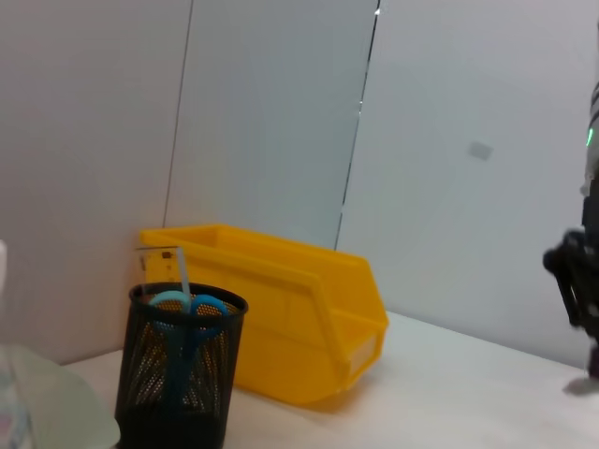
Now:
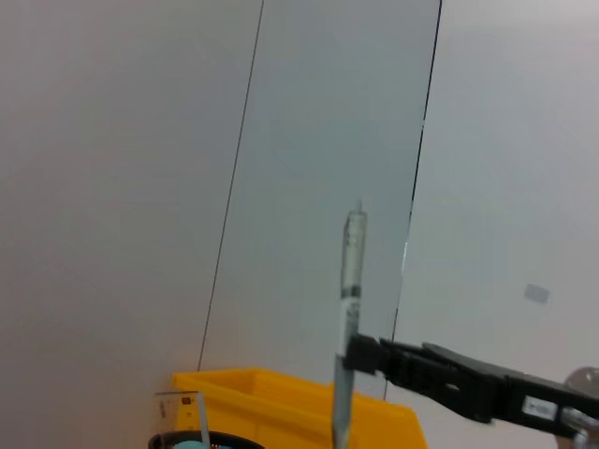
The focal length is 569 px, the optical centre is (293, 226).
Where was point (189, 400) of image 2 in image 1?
[169, 255]
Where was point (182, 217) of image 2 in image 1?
[138, 73]
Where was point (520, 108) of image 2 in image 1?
out of view
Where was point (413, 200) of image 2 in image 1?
[369, 61]
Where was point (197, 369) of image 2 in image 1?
[163, 226]
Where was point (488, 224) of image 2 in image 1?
[441, 83]
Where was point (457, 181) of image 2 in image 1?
[414, 36]
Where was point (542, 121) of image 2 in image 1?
out of view
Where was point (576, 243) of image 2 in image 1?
[522, 102]
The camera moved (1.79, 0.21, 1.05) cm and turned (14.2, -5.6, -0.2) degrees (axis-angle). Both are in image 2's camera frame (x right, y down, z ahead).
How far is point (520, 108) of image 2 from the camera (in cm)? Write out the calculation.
Same point in image 1: out of view, so can't triangulate
Depth ≈ 84.6 cm
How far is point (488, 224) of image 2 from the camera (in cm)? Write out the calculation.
Same point in image 1: (441, 83)
Lens distortion: small
Without the rotation = (441, 83) rotated by (-14.2, 5.6, 0.2) degrees = (497, 226)
Parallax in x = 497 - 488 = 9 px, too small to triangulate
Depth ≈ 84.0 cm
